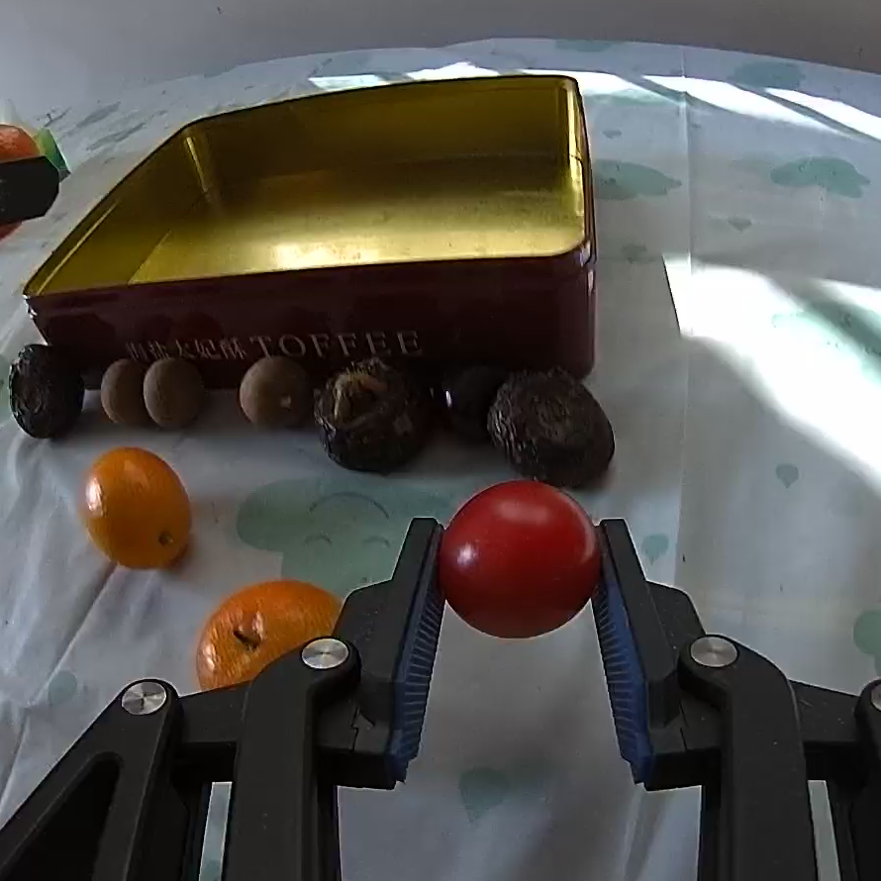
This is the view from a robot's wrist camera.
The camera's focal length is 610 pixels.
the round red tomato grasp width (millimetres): 29
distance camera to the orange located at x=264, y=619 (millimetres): 118
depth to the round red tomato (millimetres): 100
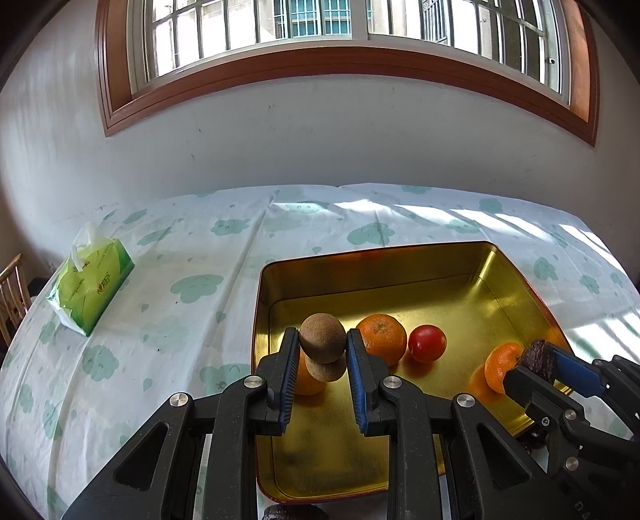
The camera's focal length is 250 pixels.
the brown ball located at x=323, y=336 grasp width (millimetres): 22
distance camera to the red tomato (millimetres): 166
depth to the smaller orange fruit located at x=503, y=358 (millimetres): 139
